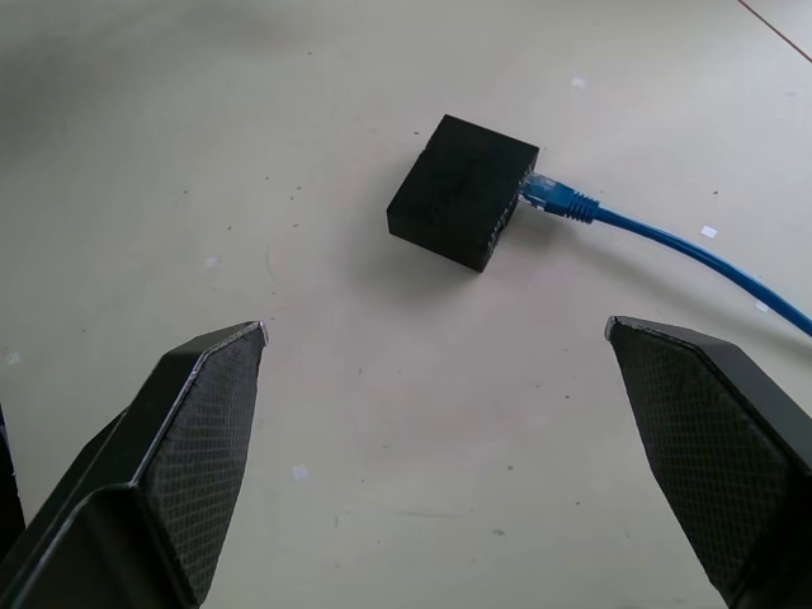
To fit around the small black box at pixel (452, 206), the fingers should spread 0.044 meters.
